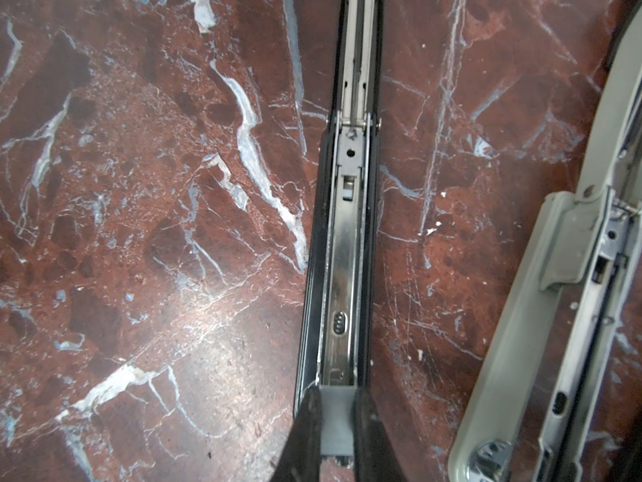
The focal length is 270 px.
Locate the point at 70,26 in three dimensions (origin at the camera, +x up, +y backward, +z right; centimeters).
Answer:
(12.3, -17.5, -15.2)

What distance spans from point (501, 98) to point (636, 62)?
0.185ft

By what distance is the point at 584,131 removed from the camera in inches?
5.73

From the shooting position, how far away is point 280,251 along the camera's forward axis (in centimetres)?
15.0

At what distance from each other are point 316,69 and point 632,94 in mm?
154

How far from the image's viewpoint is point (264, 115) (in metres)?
0.160

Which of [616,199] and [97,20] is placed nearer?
[616,199]

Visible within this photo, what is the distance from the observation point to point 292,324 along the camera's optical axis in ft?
0.475

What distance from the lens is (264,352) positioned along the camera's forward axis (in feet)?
0.473

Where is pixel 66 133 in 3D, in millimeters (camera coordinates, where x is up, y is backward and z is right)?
(58, -167, -147)

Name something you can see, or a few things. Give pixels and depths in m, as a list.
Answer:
- pale grey stapler (585, 272): 0.111 m
- black stapler (344, 250): 0.119 m

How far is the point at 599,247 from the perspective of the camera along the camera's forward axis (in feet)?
0.360

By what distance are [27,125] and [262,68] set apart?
141 millimetres

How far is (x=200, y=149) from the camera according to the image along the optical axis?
16.0 centimetres

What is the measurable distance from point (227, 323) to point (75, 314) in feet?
0.273

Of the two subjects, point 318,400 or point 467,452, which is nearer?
point 318,400

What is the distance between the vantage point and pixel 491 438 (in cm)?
12.3
